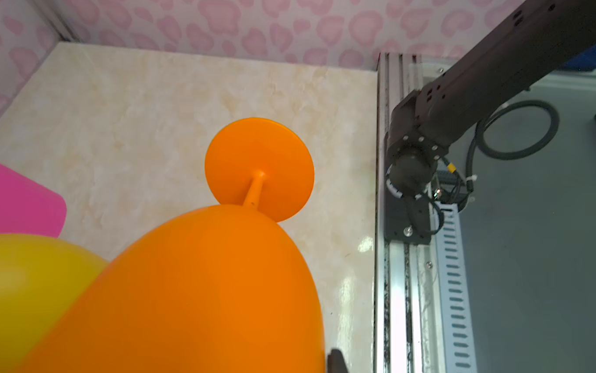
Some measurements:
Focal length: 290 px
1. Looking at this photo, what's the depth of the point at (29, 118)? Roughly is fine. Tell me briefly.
Maybe 60 centimetres.
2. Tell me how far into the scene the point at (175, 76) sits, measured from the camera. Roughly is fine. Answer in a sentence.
I'd estimate 64 centimetres.
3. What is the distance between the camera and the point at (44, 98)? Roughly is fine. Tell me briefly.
Estimated at 62 centimetres.
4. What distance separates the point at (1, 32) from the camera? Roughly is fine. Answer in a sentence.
The depth is 63 centimetres.
